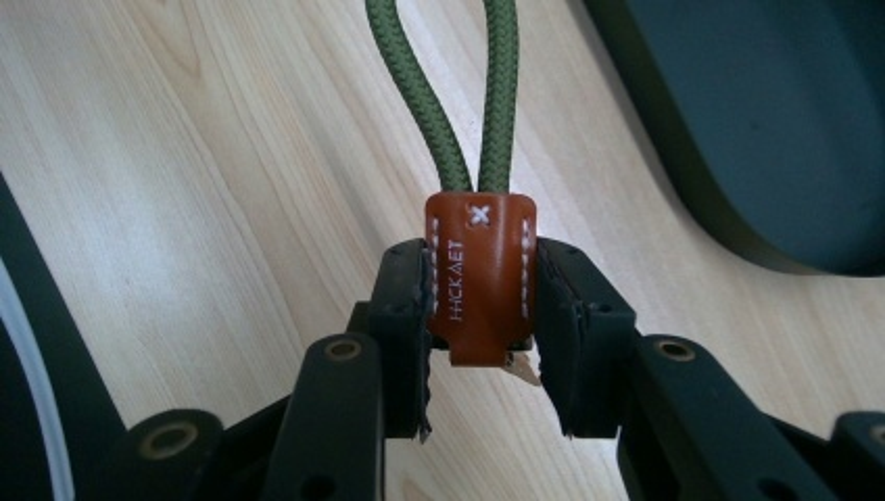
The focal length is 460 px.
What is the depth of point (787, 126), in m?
0.222
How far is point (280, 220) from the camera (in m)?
0.211
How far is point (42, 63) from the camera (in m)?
0.211
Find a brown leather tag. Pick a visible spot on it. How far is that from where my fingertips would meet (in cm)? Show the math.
Where the fingertips would meet: at (477, 276), depth ≈ 11.2 cm
Brown leather tag: at (481, 224), depth ≈ 8.9 cm
Forward = object depth - fingertip depth = 8.9 - 11.2 = -2.3 cm
Right of the fingertips ≈ -0.1 cm
Down from the fingertips ≈ -1.2 cm
Total distance = √(forward² + right² + down²) = √((-2.3)² + (-0.1)² + (-1.2)²) = 2.6 cm
